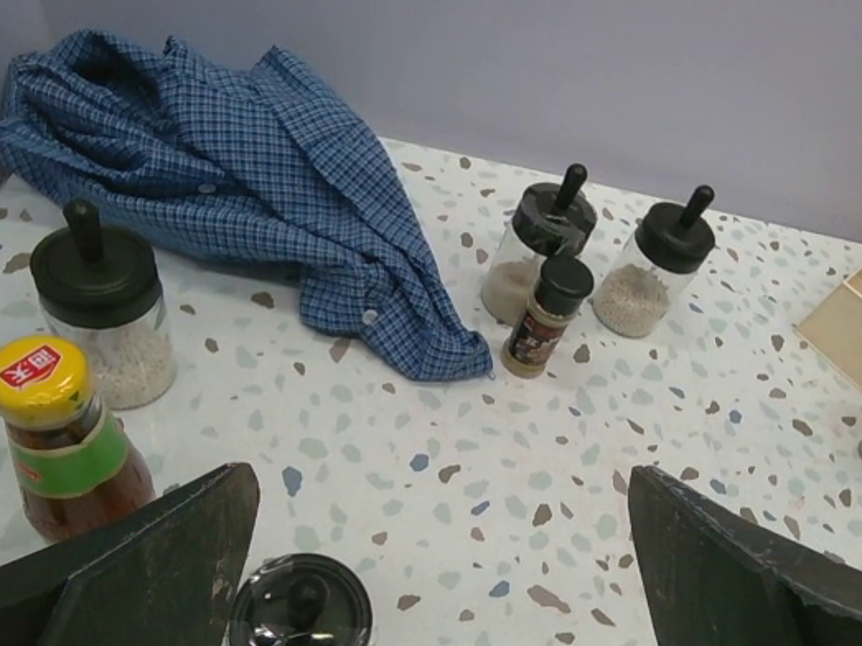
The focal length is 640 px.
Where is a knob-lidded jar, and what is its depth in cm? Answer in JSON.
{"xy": [96, 304], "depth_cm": 34.3}
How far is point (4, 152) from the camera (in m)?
0.512
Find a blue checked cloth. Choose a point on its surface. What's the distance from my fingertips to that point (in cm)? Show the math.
Where the fingertips would meet: at (441, 480), depth ≈ 14.8 cm
Blue checked cloth: at (252, 172), depth ≈ 49.0 cm
Forward = object depth - fingertip depth = 49.0 - 14.8 = 34.2 cm
Right of the fingertips ≈ -16.3 cm
Down from the fingertips ≈ -17.9 cm
Total distance = √(forward² + right² + down²) = √(34.2² + (-16.3)² + (-17.9)²) = 41.9 cm
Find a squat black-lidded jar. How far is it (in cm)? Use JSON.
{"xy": [299, 641], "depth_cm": 26.6}
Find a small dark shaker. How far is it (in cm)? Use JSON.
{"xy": [546, 312], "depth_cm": 47.3}
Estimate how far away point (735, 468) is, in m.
0.537
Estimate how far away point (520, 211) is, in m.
0.489
